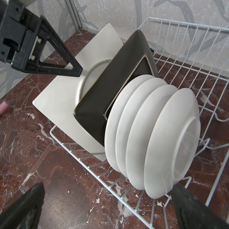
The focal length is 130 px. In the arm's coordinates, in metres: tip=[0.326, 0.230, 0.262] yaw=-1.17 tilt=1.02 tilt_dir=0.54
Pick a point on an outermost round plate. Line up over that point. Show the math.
Outermost round plate: pixel (171, 142)
Spot straight below the gripper: (128, 195)
Error right in the image ≈ 0.080 m
Error up in the image ≈ 0.061 m
Image right, in the arm's axes = (cos(yaw), sin(yaw)) = (cos(-1.17), sin(-1.17)) = (0.390, -0.921)
Image up, in the arm's axes = (-sin(yaw), cos(yaw)) = (0.921, 0.390)
Move = error right · image right + error up · image up = 0.080 · (0.390, -0.921) + 0.061 · (0.921, 0.390) = (0.087, -0.050) m
Target = tip + move = (0.326, 0.230) + (0.087, -0.050) = (0.413, 0.180) m
Distance to move = √(0.087² + (-0.050)²) = 0.100 m
Lined up already (within 0.02 m)? 0.100 ≥ 0.02, so no
